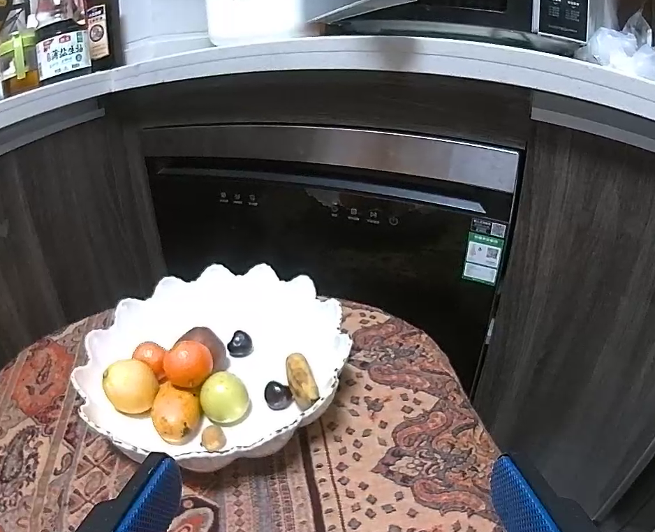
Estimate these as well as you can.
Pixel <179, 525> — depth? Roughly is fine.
0.30 m

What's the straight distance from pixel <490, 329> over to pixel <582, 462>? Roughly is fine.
0.31 m

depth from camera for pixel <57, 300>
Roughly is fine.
0.63 m

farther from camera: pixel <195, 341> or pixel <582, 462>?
pixel <582, 462>

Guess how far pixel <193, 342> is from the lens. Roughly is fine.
0.40 m

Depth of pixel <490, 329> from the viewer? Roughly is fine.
0.56 m

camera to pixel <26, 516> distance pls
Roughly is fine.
0.28 m

